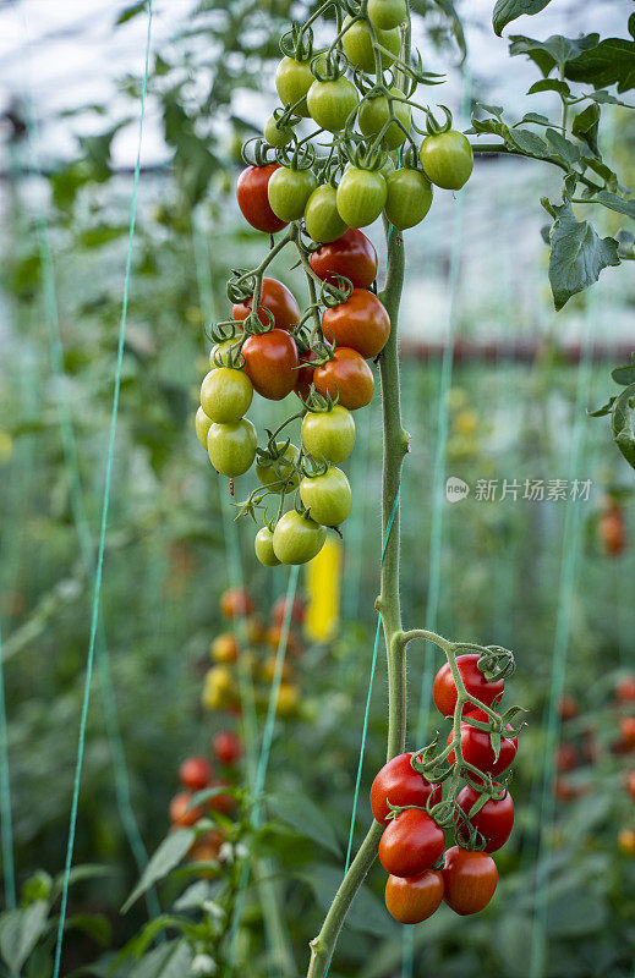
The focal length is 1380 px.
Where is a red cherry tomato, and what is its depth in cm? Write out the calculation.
Pixel: (400, 787)
Edge pixels: (371, 797), (439, 785)
Size in pixels = sqrt((439 - 371)^2 + (797 - 785)^2) = 69 px
Physical size ≈ 3.7 cm
Distance from the camera = focal length * physical size / size in pixels = 1380 * 3.7 / 69 = 74.0 cm
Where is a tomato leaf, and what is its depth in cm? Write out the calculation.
Pixel: (576, 256)
Edge pixels: (560, 308), (570, 205)
Size in pixels = sqrt((570 - 560)^2 + (308 - 205)^2) = 103 px
Physical size ≈ 5.6 cm
Distance from the camera = focal length * physical size / size in pixels = 1380 * 5.6 / 103 = 75.0 cm
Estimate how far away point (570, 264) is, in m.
0.745
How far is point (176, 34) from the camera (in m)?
1.593
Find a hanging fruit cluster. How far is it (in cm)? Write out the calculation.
Pixel: (449, 795)
Edge pixels: (417, 922), (486, 648)
Size in pixels = sqrt((486 - 417)^2 + (922 - 648)^2) = 283 px
Physical size ≈ 15.2 cm
Distance from the camera = focal length * physical size / size in pixels = 1380 * 15.2 / 283 = 74.1 cm
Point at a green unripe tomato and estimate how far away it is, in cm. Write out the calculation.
Pixel: (361, 197)
Edge pixels: (355, 226), (366, 170)
Size in pixels = sqrt((366 - 355)^2 + (226 - 170)^2) = 57 px
Physical size ≈ 2.9 cm
Distance from the camera = focal length * physical size / size in pixels = 1380 * 2.9 / 57 = 70.2 cm
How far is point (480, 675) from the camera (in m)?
0.761
